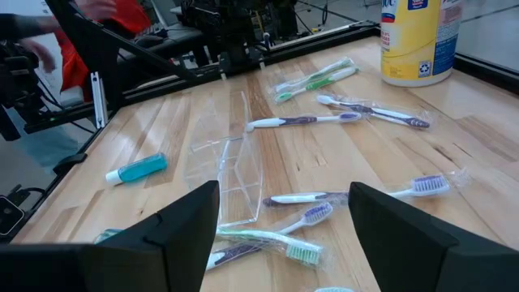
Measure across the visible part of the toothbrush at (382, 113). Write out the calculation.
True span ≈ 18.4 cm
Edges: (317, 97), (429, 125)
Span in pixels = √((429 - 317)² + (125 - 97)²) = 115 px
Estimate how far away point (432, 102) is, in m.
0.39
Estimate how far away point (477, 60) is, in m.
0.42
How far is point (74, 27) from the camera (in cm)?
60.9
